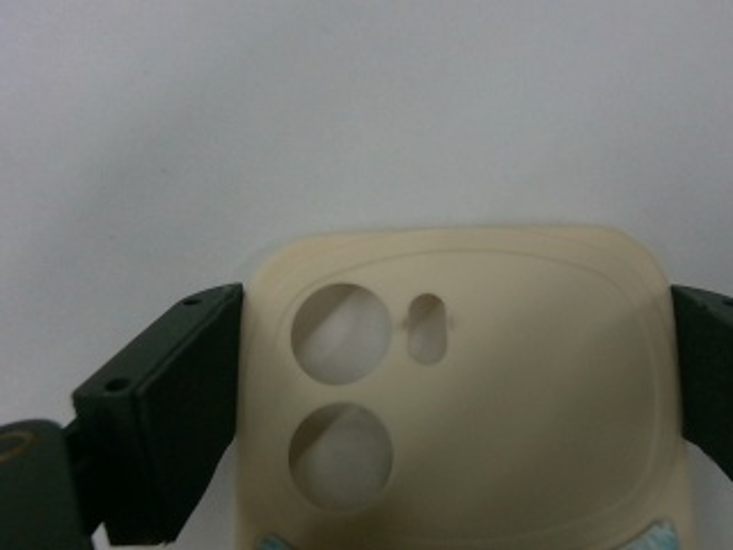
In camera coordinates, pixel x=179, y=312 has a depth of 8 centimetres.
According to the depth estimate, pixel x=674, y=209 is 10 centimetres from the camera.
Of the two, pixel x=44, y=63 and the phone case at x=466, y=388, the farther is pixel x=44, y=63.
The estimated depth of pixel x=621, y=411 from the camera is 8 centimetres.
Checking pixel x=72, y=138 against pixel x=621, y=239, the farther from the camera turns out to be pixel x=72, y=138.
